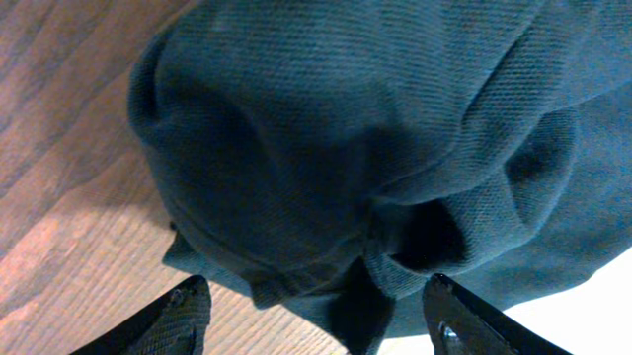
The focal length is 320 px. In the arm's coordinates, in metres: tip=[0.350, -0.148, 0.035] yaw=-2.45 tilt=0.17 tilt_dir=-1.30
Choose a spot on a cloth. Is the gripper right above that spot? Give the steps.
Cloth: at (387, 138)
Going straight down, the gripper lands at: (315, 291)
Error right in the image ≈ 0.014 m
Error up in the image ≈ 0.048 m
Image right, in the arm's axes = (cos(yaw), sin(yaw)) = (cos(-2.45), sin(-2.45)) = (-0.770, -0.638)
Image up, in the arm's axes = (-sin(yaw), cos(yaw)) = (0.638, -0.770)
Move = error right · image right + error up · image up = 0.014 · (-0.770, -0.638) + 0.048 · (0.638, -0.770) = (0.020, -0.046) m
New position = tip + move = (0.350, -0.148) + (0.020, -0.046) = (0.370, -0.194) m
Distance to move = √(0.020² + (-0.046)²) = 0.050 m
Lined up (within 0.02 m)? 0.050 ≥ 0.02, so no
